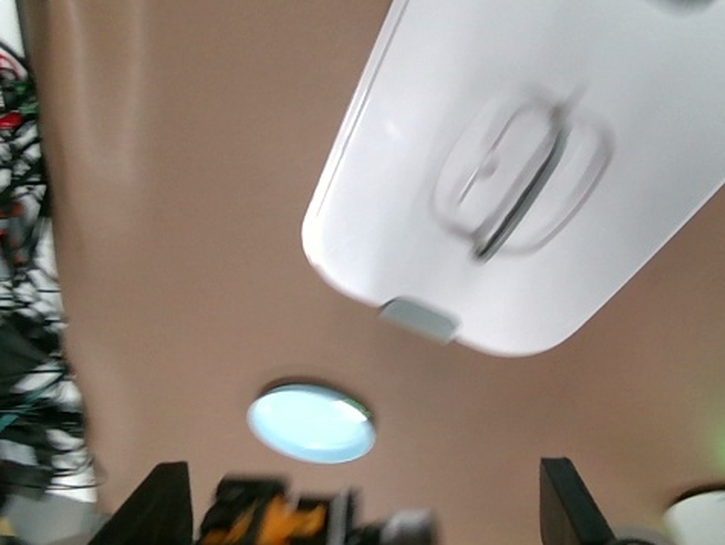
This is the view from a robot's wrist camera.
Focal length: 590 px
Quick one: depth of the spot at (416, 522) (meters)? 0.19 m.
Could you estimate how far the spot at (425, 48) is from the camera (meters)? 0.34 m.
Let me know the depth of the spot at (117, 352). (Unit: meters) 0.89 m.
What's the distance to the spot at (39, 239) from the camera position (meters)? 0.76 m.
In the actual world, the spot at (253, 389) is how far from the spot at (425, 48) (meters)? 0.65 m.
